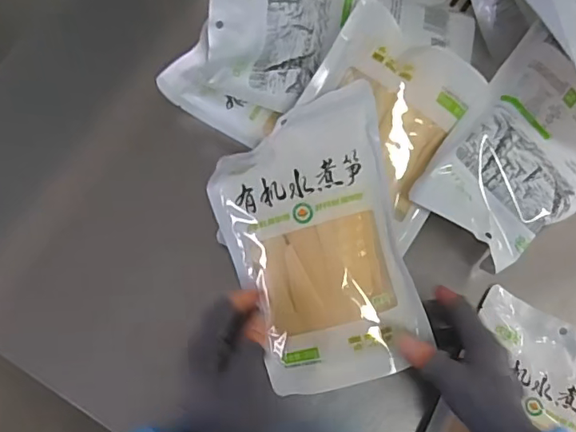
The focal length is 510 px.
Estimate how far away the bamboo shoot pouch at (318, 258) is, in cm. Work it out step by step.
Edges: (292, 108), (360, 384)
Actual size ≈ 25.2 cm
Size in the image = √((360 − 292)² + (384 − 108)²) = 284 px
Distance from the camera = focal length × actual size ÷ size in the image = 510 × 25.2 ÷ 284 = 45.3 cm
